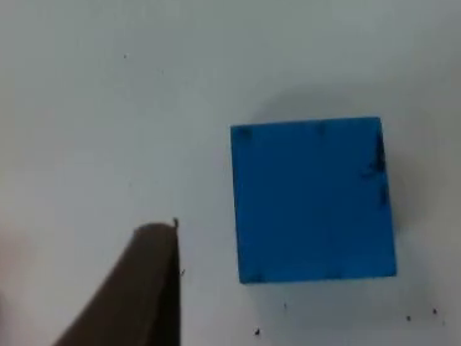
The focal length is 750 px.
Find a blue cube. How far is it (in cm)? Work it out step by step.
Position in the image: (314, 212)
Endpoints: (308, 122), (318, 279)
Size in the image = √((318 - 308)² + (279 - 122)²) = 157 px
Real size ≈ 4.7 cm
Distance = focal length · real size / size in the image = 750 · 4.7 / 157 = 22.5 cm
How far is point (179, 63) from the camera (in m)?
0.291
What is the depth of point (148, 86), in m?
0.289
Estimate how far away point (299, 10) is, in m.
0.293
